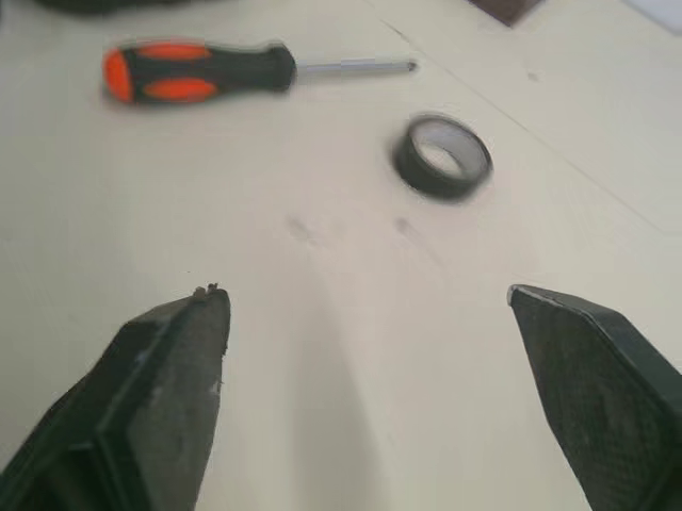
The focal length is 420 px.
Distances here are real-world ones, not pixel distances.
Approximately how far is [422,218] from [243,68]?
12.4 centimetres

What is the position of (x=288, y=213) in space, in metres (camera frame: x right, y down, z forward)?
(-0.024, -0.020, 0.192)

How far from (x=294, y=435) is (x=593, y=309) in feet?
0.34

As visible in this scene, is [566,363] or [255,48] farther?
[255,48]

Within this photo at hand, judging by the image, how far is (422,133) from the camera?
0.790ft

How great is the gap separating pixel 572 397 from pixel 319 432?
92 millimetres

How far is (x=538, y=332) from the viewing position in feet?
0.28

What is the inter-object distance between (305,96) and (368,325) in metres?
0.14

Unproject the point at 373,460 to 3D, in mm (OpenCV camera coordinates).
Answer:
(11, 70, 142)

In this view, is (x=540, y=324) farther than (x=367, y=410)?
No

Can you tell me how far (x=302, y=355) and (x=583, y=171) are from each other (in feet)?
0.76

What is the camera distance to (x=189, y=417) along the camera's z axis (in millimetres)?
69

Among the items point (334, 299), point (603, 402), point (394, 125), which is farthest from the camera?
point (394, 125)

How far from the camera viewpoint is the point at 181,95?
8.17 inches

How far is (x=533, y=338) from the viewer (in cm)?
8.8

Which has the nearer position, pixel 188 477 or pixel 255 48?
pixel 188 477

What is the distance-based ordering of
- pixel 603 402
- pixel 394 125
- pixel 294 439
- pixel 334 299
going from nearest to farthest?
pixel 603 402 < pixel 294 439 < pixel 334 299 < pixel 394 125

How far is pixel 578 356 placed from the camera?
0.235 ft

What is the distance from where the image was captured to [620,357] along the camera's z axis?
61 mm

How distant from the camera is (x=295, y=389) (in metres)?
0.15

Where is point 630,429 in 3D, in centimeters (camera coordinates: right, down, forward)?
(4.2, 2.5, 5.9)

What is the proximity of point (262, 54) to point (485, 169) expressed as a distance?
140 millimetres

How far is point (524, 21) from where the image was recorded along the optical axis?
383mm
